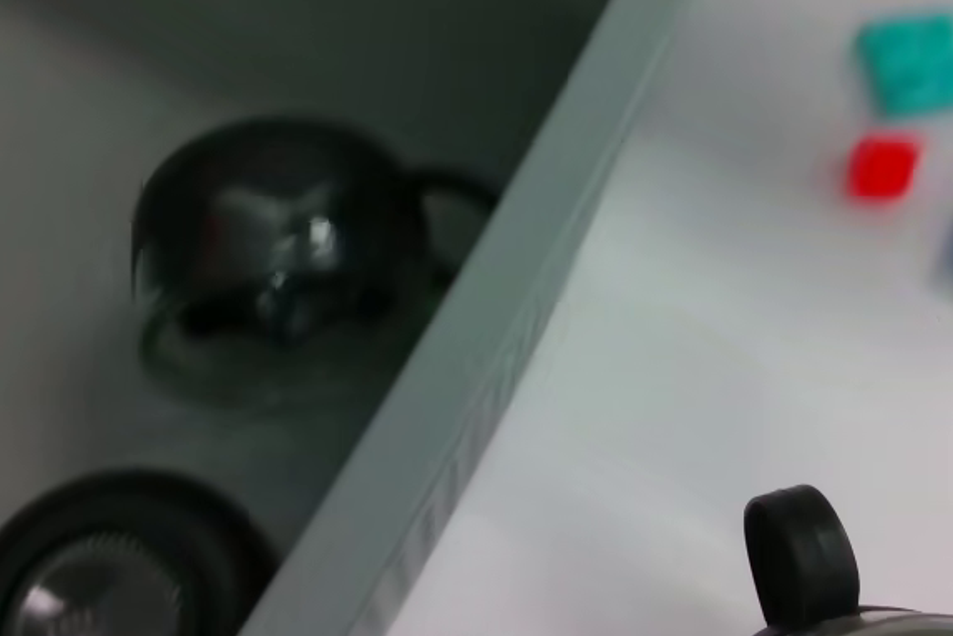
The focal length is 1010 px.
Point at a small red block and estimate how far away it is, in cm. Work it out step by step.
Pixel: (884, 160)
Edge pixels: (884, 133), (884, 200)
Span in pixels = 200 - 133 = 67 px
True span ~ 2.2 cm
Depth = focal length * true span / span in pixels = 1010 * 2.2 / 67 = 33.2 cm
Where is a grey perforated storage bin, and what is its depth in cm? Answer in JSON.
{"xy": [482, 22], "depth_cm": 34.4}
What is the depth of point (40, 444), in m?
0.28
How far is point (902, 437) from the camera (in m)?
0.29
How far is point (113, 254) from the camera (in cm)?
30.9
